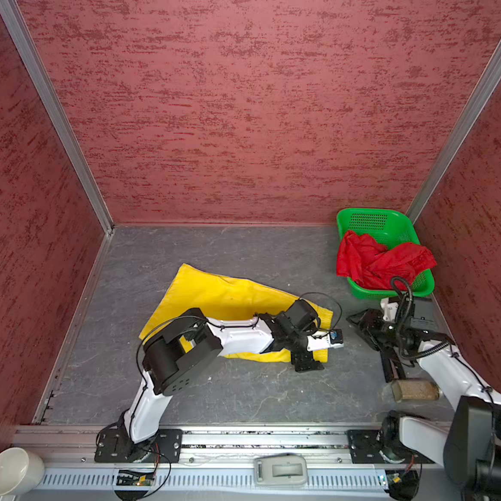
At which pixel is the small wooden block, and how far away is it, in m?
(402, 390), 0.800 m
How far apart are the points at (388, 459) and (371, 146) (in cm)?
87.4
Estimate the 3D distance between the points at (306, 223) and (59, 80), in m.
0.937
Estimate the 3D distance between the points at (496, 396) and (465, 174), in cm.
74.0
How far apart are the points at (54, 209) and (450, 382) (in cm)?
106.3
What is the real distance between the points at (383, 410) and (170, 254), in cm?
82.2
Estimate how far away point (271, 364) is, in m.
0.886
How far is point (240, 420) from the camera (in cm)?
79.5
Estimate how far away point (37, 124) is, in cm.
85.2
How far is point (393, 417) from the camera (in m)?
0.685
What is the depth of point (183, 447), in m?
0.762
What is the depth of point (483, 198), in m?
0.880
